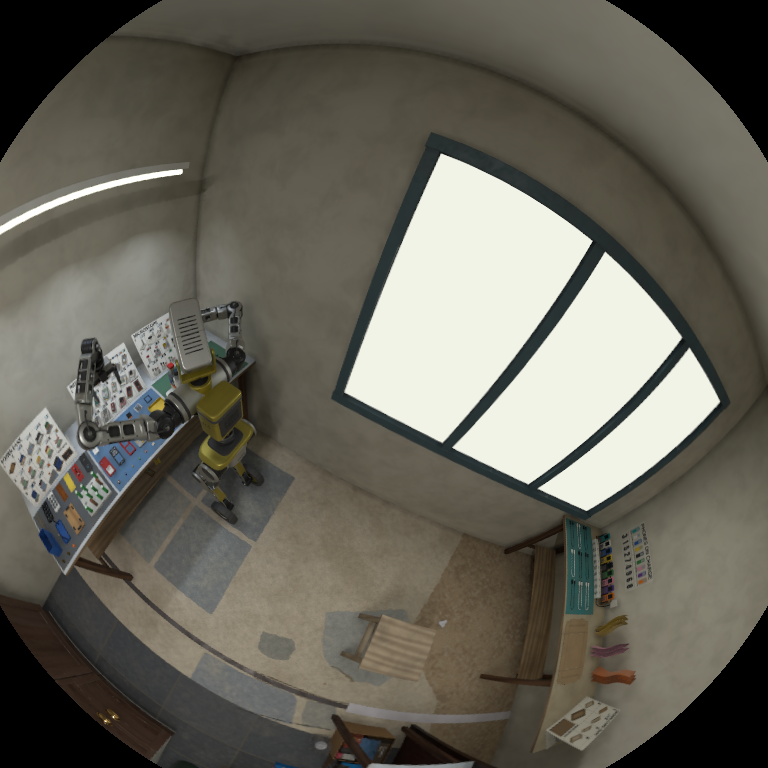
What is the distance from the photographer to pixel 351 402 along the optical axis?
1444mm

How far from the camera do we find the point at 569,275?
2.508ft

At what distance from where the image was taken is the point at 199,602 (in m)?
1.00

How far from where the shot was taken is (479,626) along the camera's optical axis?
1.42m

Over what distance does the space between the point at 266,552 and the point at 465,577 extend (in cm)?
157.1

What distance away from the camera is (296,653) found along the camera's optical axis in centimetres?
100.2

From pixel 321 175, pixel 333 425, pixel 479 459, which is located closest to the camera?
pixel 321 175

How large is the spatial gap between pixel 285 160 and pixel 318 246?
0.45 m

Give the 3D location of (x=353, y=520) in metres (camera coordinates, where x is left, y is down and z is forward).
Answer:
(0.233, 1.044, 1.854)

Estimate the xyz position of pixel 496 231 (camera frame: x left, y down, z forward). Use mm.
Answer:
(-397, -539, 780)

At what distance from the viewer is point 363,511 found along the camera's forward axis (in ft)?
6.35

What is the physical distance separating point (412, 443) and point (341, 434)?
0.48m

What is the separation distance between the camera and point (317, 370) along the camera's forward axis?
145.2 centimetres

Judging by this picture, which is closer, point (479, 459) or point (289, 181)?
point (289, 181)

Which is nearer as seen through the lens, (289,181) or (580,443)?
(289,181)

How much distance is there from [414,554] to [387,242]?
6.816 ft

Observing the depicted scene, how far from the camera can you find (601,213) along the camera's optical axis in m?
0.58

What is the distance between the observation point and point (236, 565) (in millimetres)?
1298

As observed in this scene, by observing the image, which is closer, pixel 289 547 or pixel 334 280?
pixel 334 280

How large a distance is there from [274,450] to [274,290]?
4.406ft

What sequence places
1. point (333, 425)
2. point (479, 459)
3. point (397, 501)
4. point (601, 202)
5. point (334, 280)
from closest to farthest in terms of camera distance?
1. point (601, 202)
2. point (334, 280)
3. point (479, 459)
4. point (333, 425)
5. point (397, 501)

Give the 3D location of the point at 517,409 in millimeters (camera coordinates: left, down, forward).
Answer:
(-643, 123, 1174)

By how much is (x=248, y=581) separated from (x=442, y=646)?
1.47m
